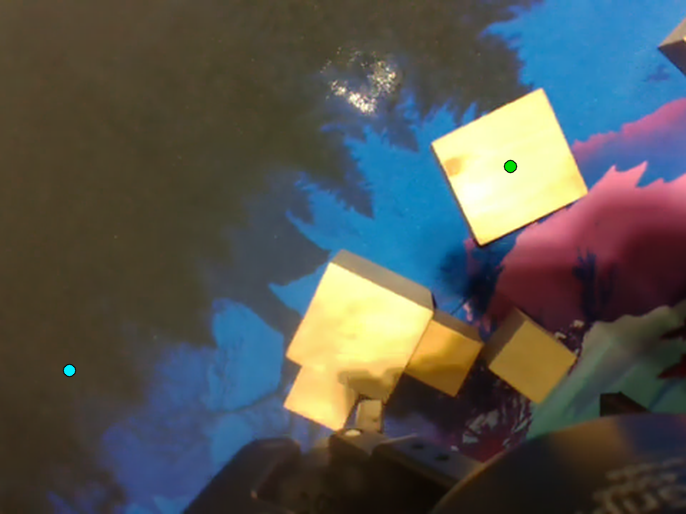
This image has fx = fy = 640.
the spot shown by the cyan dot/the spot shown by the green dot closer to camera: The spot shown by the green dot.
